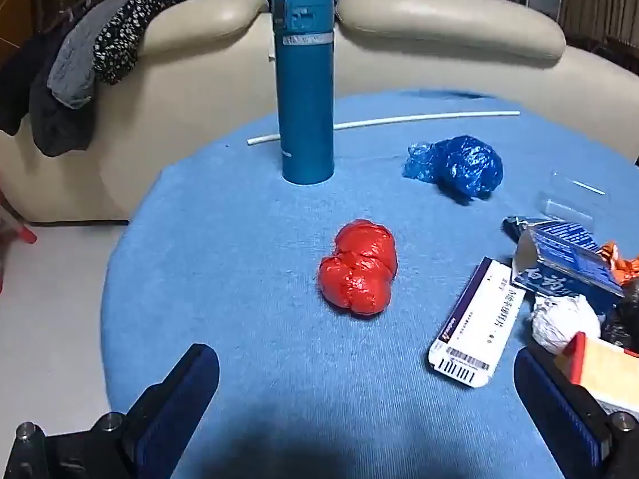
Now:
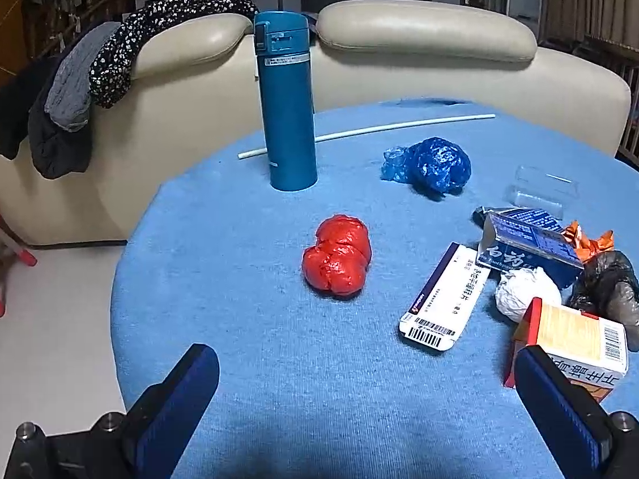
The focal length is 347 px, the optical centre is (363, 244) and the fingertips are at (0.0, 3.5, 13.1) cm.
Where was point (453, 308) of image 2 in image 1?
[488, 336]
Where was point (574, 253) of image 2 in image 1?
[612, 278]
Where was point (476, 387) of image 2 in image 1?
[508, 427]
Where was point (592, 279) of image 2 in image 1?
[629, 308]
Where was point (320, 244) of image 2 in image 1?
[340, 254]
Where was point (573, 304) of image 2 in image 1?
[609, 335]
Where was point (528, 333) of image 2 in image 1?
[570, 371]
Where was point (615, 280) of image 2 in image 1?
out of view
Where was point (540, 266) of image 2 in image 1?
[581, 293]
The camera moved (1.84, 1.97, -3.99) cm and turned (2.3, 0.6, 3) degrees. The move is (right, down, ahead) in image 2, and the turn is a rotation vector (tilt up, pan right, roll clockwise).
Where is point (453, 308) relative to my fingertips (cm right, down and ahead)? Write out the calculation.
Match in image 1: (488, 336)
Lens distortion: too large to triangulate
Depth ≈ 27.5 cm
Right of the camera ≈ 7.4 cm
Down from the camera ≈ 5.3 cm
Offset = (right, down, depth) − fingertips = (7.4, 5.3, 27.5) − (0.0, 3.5, 13.1) = (7.4, 1.8, 14.4) cm
Would closing now pinch that exact spot? no
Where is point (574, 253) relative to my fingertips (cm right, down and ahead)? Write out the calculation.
Match in image 1: (612, 278)
Lens distortion: too large to triangulate
Depth ≈ 28.9 cm
Right of the camera ≈ 20.3 cm
Down from the camera ≈ 0.9 cm
Offset = (right, down, depth) − fingertips = (20.3, 0.9, 28.9) − (0.0, 3.5, 13.1) = (20.3, -2.6, 15.8) cm
Would closing now pinch that exact spot? no
